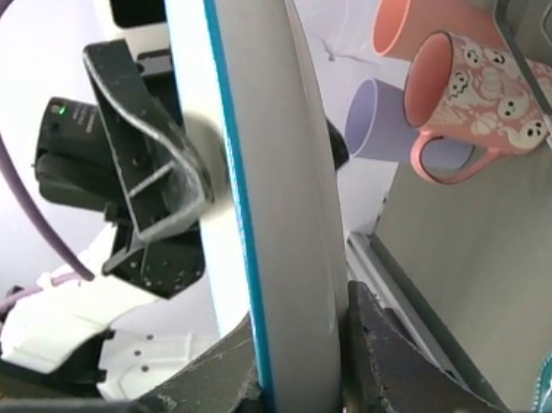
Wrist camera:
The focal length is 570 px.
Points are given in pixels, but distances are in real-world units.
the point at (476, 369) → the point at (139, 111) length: 42.2cm
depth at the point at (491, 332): 52.2cm
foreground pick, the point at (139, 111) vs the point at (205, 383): the point at (205, 383)
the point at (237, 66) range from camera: 8.1cm
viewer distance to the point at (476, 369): 53.4cm
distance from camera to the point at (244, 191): 7.9cm
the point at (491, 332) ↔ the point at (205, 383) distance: 49.7cm
